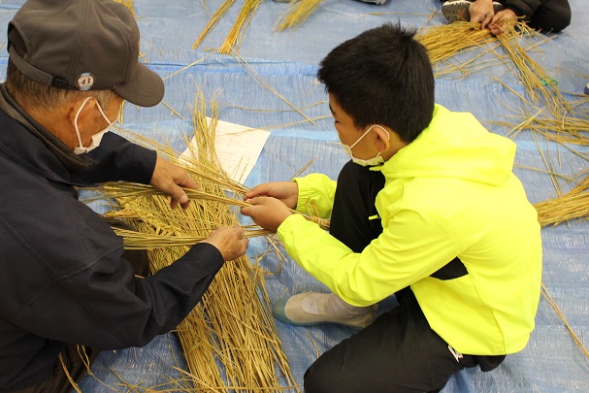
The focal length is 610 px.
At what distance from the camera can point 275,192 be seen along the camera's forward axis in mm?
1707

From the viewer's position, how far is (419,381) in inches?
59.8

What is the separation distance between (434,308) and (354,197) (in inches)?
13.0

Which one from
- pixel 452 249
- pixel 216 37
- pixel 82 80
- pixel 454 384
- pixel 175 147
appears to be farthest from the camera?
pixel 216 37

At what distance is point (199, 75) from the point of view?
2.50 m

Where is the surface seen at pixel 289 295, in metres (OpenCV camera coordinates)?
(-0.02, 0.29, 1.84)

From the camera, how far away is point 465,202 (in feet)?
4.16

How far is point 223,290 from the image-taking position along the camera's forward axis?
67.7 inches

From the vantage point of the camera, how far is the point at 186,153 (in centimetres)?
214

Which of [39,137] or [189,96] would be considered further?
[189,96]

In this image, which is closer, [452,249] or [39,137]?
[39,137]

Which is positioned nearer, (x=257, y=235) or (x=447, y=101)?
(x=257, y=235)

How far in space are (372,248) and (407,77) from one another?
1.26 ft

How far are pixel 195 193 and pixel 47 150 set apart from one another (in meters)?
0.67

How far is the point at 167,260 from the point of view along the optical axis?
1768 mm

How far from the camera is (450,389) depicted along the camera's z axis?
1648mm

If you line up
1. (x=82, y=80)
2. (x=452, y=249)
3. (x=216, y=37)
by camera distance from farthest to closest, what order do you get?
(x=216, y=37) > (x=452, y=249) > (x=82, y=80)

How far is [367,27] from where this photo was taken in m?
2.89

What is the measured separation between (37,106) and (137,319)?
0.44 m

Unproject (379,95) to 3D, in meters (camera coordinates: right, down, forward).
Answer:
(0.17, -0.21, 1.25)

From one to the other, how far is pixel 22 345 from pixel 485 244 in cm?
97

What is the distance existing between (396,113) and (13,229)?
76cm

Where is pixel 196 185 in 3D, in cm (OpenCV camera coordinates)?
(-28, -3, 175)
